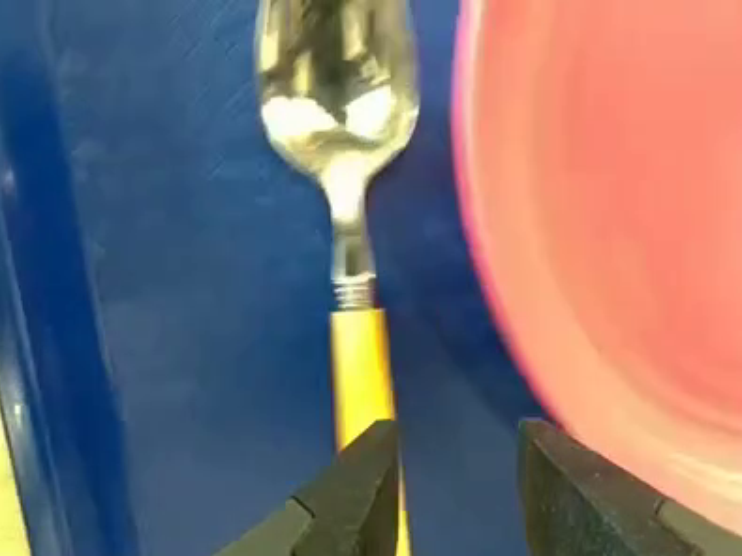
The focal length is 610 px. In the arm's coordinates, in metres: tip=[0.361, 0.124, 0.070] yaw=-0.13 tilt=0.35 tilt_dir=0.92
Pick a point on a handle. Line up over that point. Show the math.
Handle: pixel (357, 325)
Spot straight below the gripper: (399, 393)
Error right in the picture ≈ -0.014 m
Error up in the picture ≈ 0.021 m
Picture right, in the arm's axes = (cos(yaw), sin(yaw)) = (cos(-0.13), sin(-0.13)) = (0.992, -0.130)
Picture up, in the arm's axes = (-sin(yaw), cos(yaw)) = (0.130, 0.992)
Move = error right × picture right + error up × picture up = -0.014 × (0.992, -0.130) + 0.021 × (0.130, 0.992) = (-0.011, 0.023) m
Target = tip + move = (0.361, 0.124) + (-0.011, 0.023) = (0.350, 0.147) m
Length of the move = √((-0.011)² + 0.023²) = 0.025 m
Lined up to begin with (within 0.02 m)? 0.025 ≥ 0.02, so no
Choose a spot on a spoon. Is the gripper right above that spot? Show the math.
Spoon: pixel (337, 62)
Spot straight below the gripper: (399, 393)
Error right in the picture ≈ -0.019 m
Error up in the picture ≈ 0.090 m
Picture right, in the arm's axes = (cos(yaw), sin(yaw)) = (cos(-0.13), sin(-0.13)) = (0.992, -0.130)
Picture up, in the arm's axes = (-sin(yaw), cos(yaw)) = (0.130, 0.992)
Move = error right × picture right + error up × picture up = -0.019 × (0.992, -0.130) + 0.090 × (0.130, 0.992) = (-0.007, 0.092) m
Target = tip + move = (0.361, 0.124) + (-0.007, 0.092) = (0.354, 0.216) m
Length of the move = √((-0.007)² + 0.092²) = 0.092 m
Lined up (within 0.02 m)? 0.092 ≥ 0.02, so no
